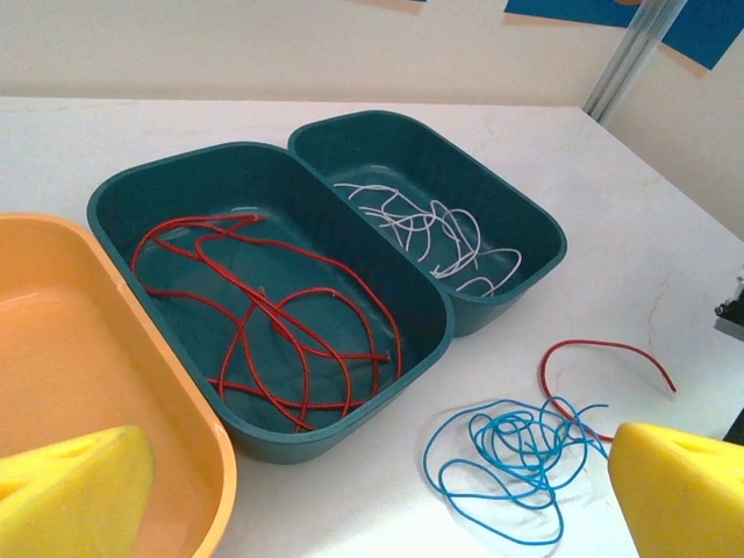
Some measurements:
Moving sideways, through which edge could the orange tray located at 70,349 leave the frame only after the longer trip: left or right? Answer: Right
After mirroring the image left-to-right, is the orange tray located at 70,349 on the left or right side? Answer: Right
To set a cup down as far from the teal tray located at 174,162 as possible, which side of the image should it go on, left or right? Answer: Right
